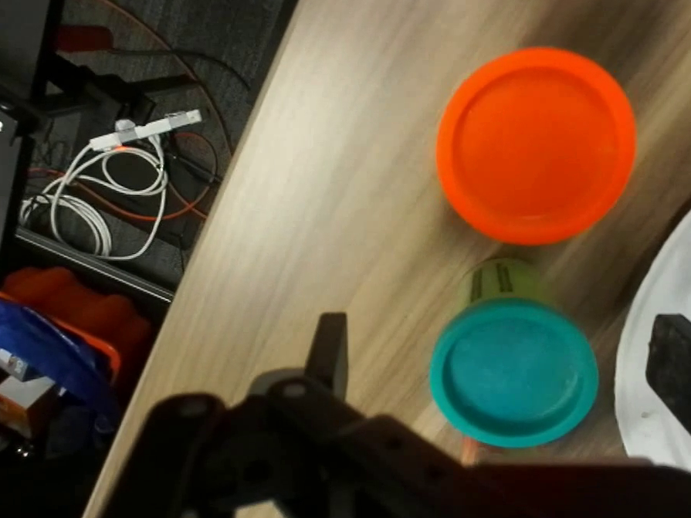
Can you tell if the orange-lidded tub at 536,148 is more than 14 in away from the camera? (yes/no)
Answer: No.
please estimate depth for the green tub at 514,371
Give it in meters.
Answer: 0.173 m.
